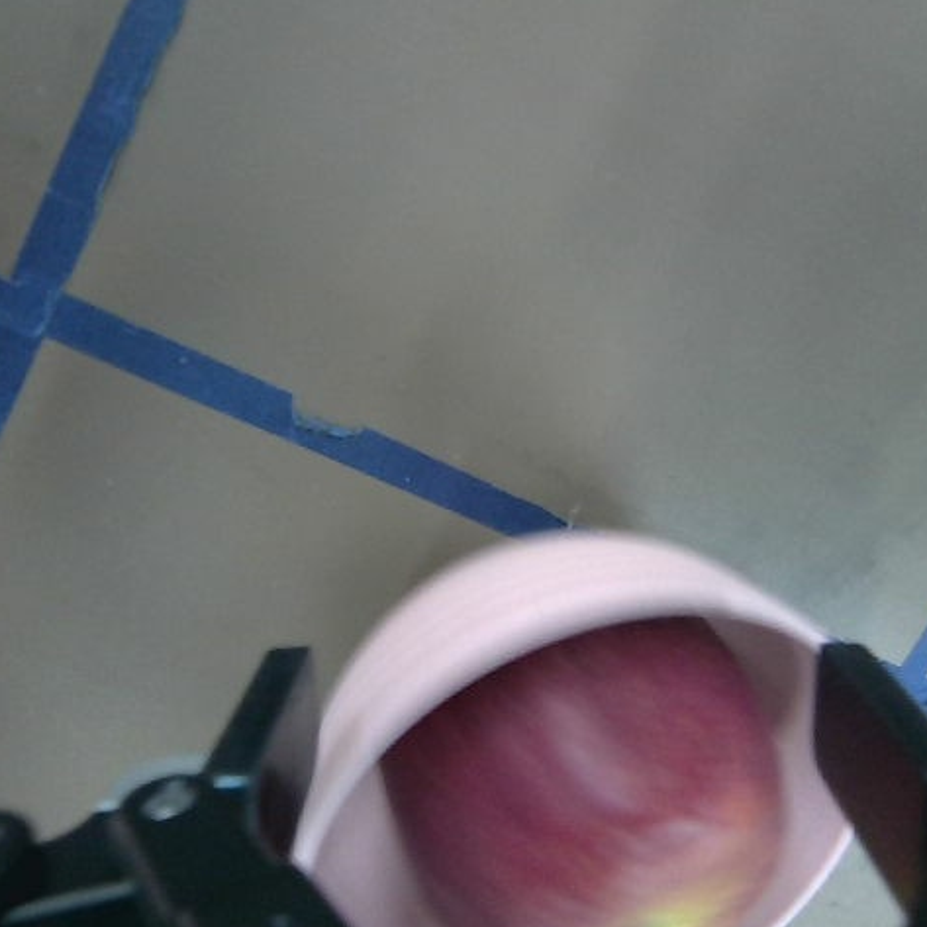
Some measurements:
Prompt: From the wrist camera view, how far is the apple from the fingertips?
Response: Looks like 1.0 in.

